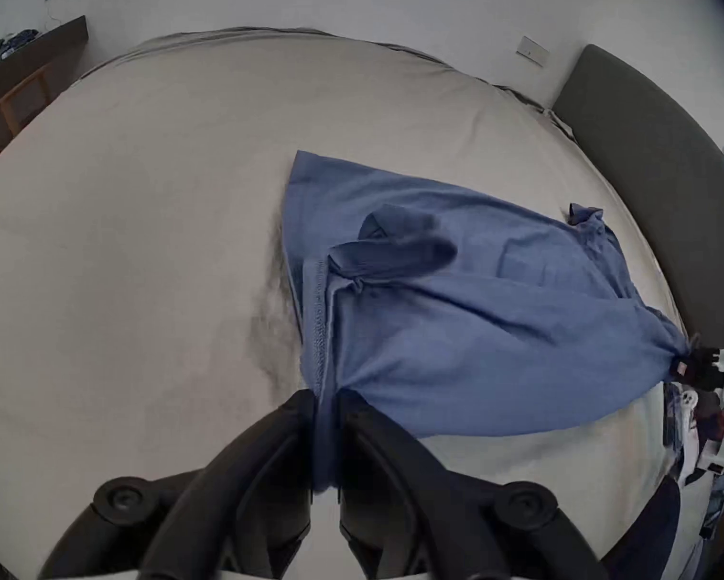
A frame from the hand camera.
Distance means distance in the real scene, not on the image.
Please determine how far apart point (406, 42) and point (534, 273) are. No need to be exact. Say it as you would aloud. One hundred ten centimetres.
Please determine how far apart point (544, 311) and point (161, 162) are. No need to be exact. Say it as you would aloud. Forty-seven centimetres.
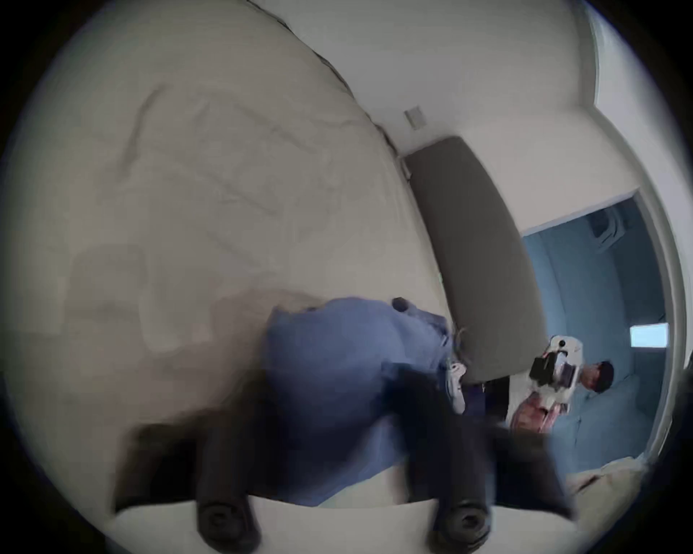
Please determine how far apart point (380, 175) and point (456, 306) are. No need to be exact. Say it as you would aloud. Seventy-four centimetres.
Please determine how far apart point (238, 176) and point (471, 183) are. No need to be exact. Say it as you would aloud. One hundred twenty-eight centimetres.
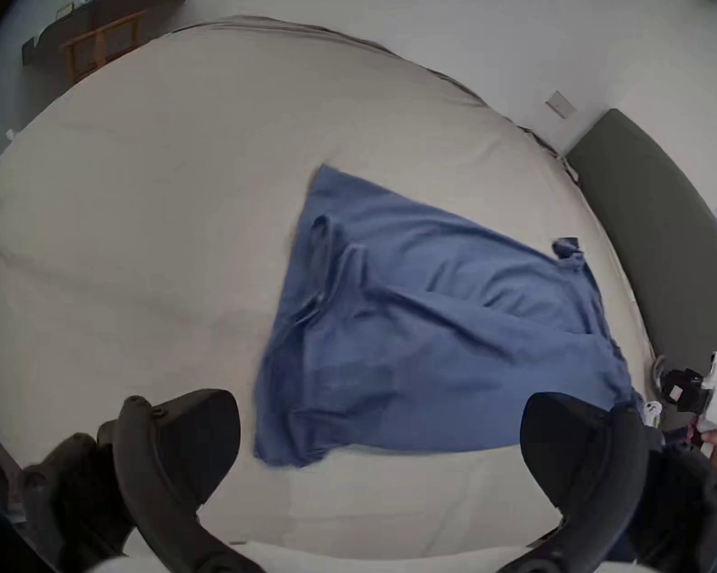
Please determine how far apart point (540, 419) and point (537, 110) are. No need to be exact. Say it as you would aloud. One hundred fifty-two centimetres.
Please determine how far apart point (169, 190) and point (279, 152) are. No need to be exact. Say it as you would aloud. Fifteen centimetres.
